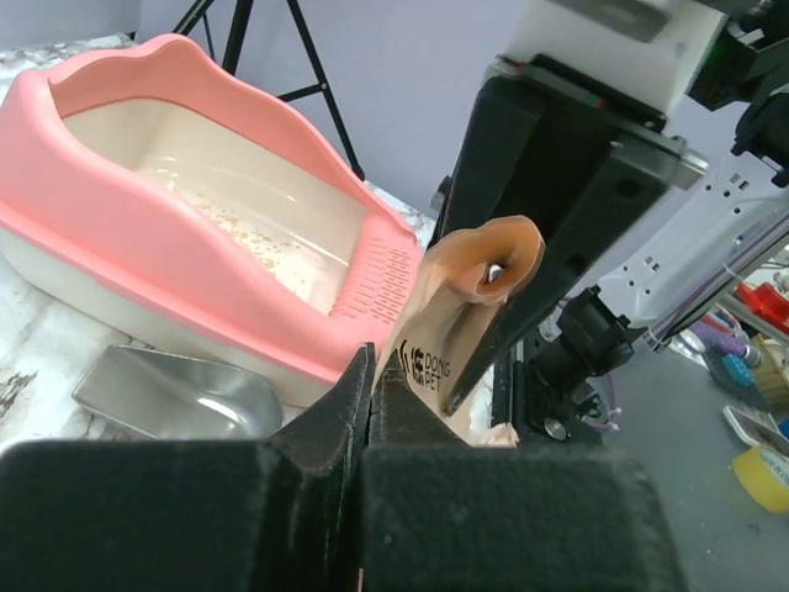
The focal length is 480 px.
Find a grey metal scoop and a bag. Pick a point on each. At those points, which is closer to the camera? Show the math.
Grey metal scoop: at (160, 395), depth: about 36.1 cm
Bag: at (441, 327), depth: about 18.2 cm
Compare the depths: 18.2 < 36.1
Closer: bag
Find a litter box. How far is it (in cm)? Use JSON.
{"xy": [176, 204], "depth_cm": 31.3}
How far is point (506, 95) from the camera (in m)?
0.151
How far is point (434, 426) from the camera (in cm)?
8.8
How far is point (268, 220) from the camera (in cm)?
58.0
